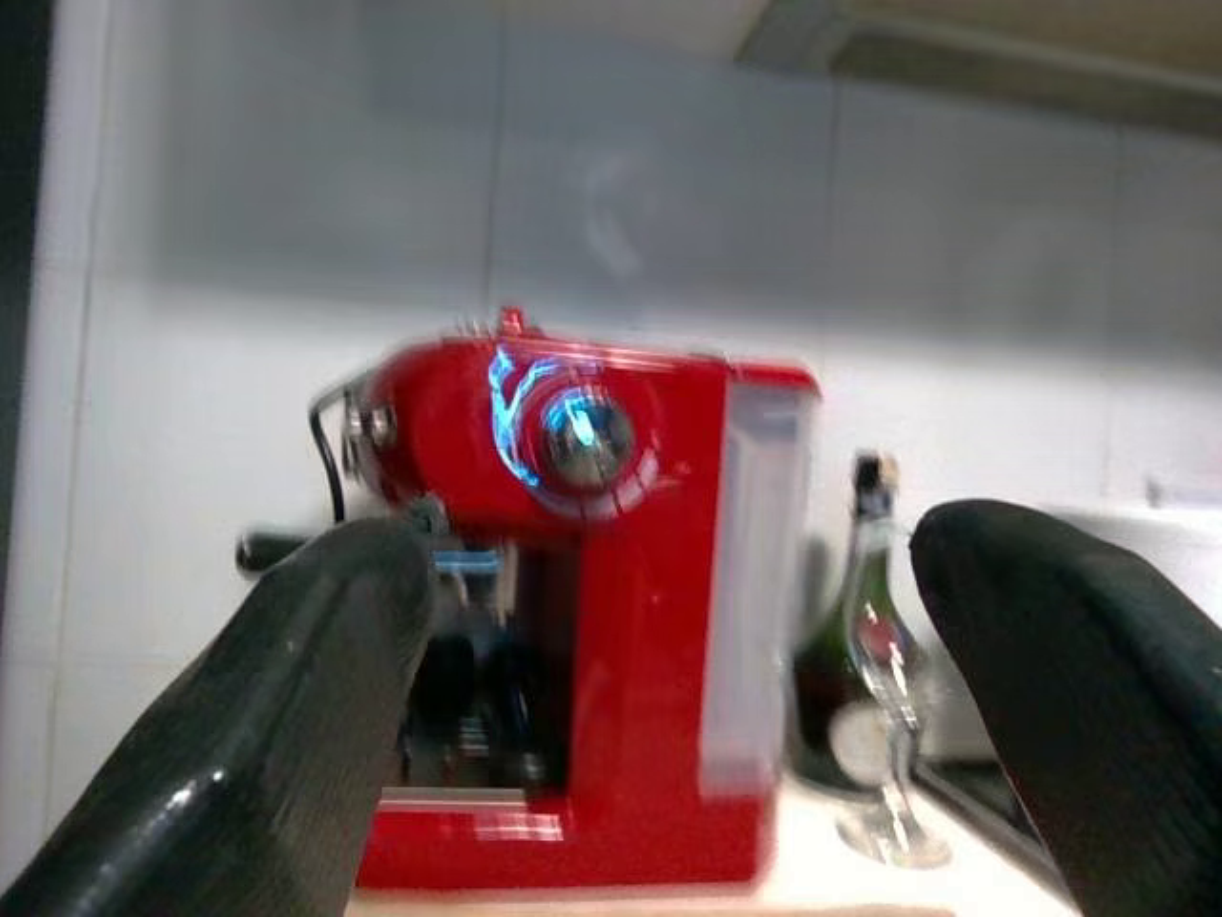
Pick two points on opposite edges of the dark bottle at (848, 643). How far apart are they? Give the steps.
Physical size ≈ 23.1 cm
Edge pixels: (828, 790), (875, 453)
Size in pixels = √((875 - 828)² + (790 - 453)²) = 340 px
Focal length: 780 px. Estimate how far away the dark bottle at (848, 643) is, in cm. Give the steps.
Depth = focal length × physical size / size in pixels = 780 × 23.1 / 340 = 53.0 cm
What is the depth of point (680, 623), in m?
0.390
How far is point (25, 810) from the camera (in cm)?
52.0
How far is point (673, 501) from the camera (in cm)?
38.5
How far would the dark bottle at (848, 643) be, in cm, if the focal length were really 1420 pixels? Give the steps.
Depth = focal length × physical size / size in pixels = 1420 × 23.1 / 340 = 96.5 cm
